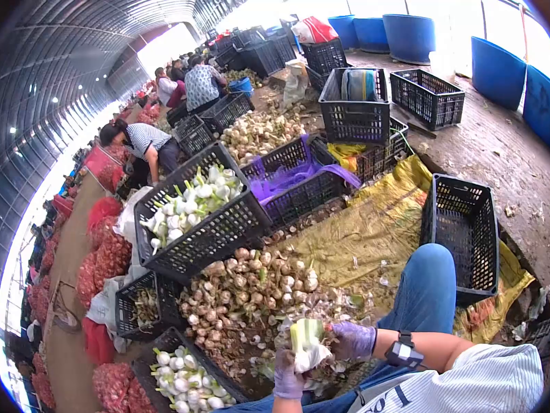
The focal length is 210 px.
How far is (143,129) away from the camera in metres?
1.464

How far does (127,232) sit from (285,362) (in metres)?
1.180

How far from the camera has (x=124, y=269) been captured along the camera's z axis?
4.436 feet

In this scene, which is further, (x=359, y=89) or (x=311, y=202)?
(x=311, y=202)

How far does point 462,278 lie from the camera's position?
557mm

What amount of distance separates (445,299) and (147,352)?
3.366ft

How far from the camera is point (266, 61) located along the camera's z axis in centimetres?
236.0

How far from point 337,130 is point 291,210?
42.4 centimetres

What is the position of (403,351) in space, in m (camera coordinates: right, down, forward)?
(0.210, 0.235, 0.235)

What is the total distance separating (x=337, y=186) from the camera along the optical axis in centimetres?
96.6

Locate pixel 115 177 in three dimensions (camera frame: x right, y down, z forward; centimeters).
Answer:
(-200.2, -38.0, 207.5)

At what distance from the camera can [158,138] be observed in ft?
5.129

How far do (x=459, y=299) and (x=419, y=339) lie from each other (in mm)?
478

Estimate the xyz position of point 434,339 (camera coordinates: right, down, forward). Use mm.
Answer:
(295, 241, 244)

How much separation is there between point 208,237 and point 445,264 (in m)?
0.671

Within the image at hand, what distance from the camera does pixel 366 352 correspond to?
0.969ft

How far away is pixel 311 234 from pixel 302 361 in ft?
2.183

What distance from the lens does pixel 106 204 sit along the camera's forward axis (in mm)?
1971

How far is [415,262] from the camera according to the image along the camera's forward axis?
0.412 meters
